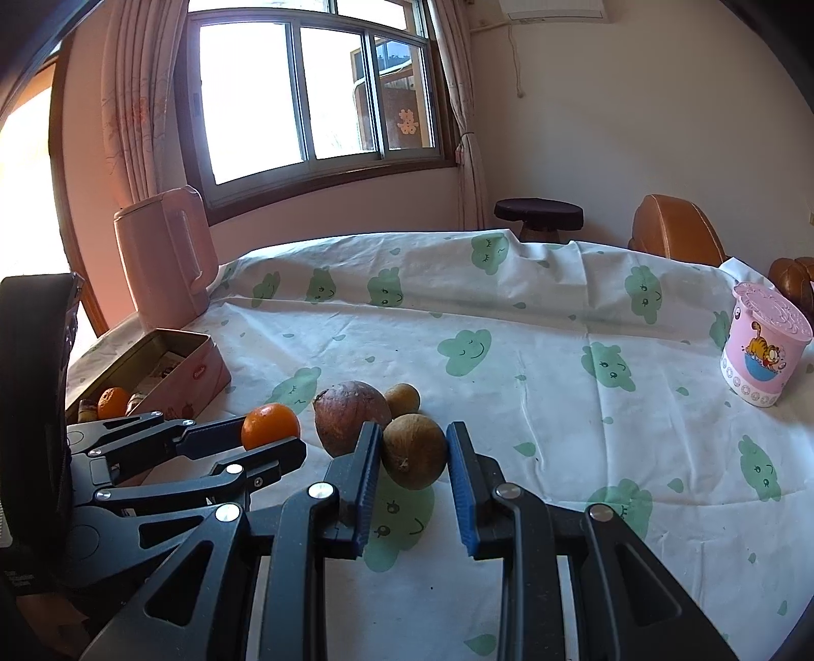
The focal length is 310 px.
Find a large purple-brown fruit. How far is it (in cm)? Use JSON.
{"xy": [343, 407], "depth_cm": 16.2}
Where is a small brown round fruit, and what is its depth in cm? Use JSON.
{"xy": [413, 450], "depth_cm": 10.8}
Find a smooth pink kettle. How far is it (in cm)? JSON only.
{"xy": [162, 235], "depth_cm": 32.7}
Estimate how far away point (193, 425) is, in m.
0.140
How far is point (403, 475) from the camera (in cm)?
10.8
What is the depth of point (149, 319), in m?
0.367
